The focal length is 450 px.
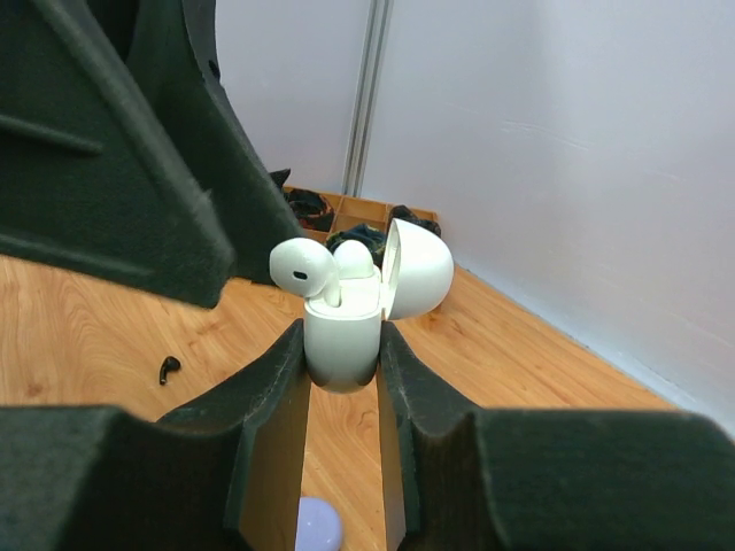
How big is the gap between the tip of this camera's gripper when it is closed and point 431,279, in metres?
0.047

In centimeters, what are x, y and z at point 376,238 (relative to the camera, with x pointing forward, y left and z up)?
(64.3, -1.7, 4.9)

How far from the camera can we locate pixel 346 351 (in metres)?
0.111

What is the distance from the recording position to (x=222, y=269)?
8.2 cm

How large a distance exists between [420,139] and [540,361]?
0.452 m

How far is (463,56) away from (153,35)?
0.670 m

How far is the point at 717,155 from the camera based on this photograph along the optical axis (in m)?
0.476

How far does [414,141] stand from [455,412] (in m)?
0.805

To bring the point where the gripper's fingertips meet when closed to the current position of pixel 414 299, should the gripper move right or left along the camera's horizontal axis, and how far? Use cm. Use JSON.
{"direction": "right", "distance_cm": 1.9}

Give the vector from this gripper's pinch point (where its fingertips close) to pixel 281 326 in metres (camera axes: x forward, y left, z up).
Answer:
(0.386, 0.092, -0.045)

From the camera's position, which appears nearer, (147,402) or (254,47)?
(147,402)

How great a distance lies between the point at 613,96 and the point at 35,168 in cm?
62.5

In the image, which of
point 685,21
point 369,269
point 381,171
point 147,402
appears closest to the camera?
point 369,269

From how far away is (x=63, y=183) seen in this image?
8.4cm

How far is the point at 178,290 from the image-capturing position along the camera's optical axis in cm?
8.1

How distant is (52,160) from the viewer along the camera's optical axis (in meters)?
0.084

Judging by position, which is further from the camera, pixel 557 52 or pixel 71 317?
pixel 557 52

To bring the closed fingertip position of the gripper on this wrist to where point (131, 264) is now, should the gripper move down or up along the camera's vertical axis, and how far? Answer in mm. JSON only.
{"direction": "up", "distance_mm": 21}

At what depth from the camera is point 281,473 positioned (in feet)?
0.298

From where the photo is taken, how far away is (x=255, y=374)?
0.097 metres

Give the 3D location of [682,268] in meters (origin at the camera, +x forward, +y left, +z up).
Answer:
(0.522, -0.376, 0.005)

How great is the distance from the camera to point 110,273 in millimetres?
82

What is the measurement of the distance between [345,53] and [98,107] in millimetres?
846

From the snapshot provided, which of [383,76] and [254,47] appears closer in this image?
[254,47]

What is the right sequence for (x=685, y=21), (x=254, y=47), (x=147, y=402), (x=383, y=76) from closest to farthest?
(x=147, y=402), (x=685, y=21), (x=254, y=47), (x=383, y=76)

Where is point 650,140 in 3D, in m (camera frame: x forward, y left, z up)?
(0.523, -0.339, 0.156)

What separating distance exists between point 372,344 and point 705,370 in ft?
1.902
